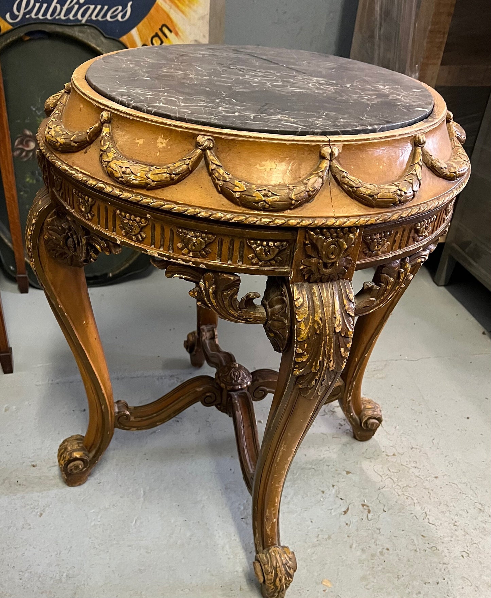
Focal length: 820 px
| distance camera to the carved floral medallion seen at (328,253) | 105 cm |
| true width of the carved floral medallion seen at (328,253) | 8 cm |
| width (the scrolled foot seen at (74,460)) | 6 cm |
| the scrolled foot seen at (74,460) observed depth | 150 cm |
